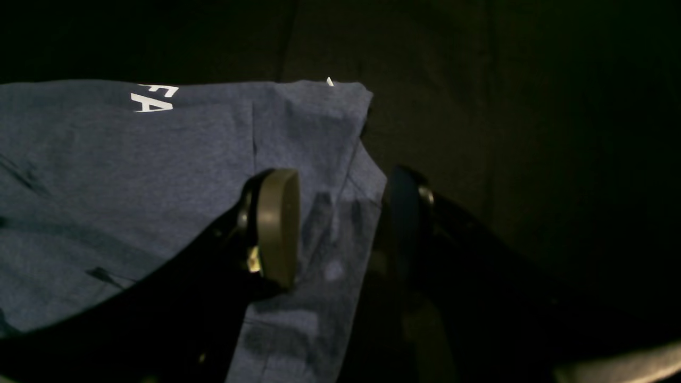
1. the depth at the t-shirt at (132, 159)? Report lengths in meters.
Looks like 0.240 m.
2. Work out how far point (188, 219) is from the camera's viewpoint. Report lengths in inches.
It's about 9.2 in away.
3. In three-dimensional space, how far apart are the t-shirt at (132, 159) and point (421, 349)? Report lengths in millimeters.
About 282 mm, straight-line.
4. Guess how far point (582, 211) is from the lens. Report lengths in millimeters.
Roughly 294 mm from the viewpoint.
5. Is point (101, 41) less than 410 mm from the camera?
yes
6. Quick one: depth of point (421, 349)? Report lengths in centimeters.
I'd estimate 23.3 cm.
